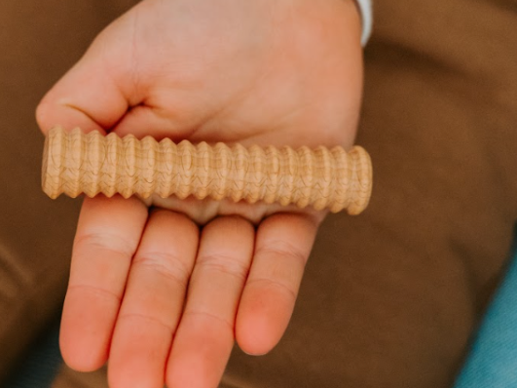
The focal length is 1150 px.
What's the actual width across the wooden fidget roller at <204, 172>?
0.6 in
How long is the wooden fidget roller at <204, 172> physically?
3.5 in
